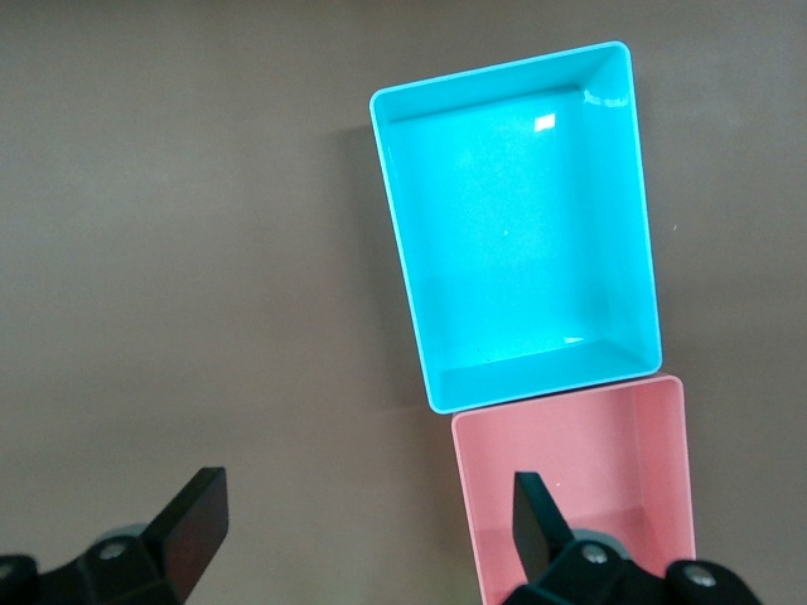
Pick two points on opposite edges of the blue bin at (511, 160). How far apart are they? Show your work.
True size ≈ 32.2 cm
Edges: (496, 66), (561, 390)
Size in pixels = √((561 - 496)² + (390 - 66)²) = 330 px
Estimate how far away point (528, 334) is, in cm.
58.9
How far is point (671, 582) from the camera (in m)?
0.096
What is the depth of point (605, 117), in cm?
50.2
